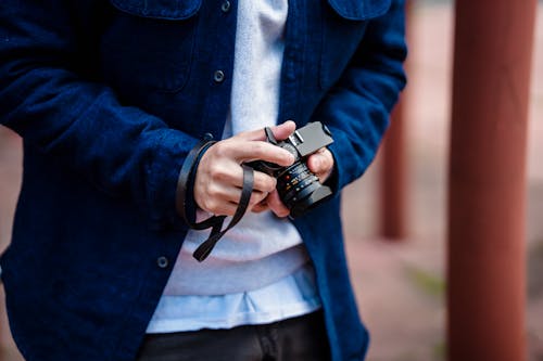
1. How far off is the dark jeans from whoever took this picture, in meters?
1.43 m.
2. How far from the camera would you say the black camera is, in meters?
1.34 m.
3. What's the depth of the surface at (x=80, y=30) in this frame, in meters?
1.37 m.
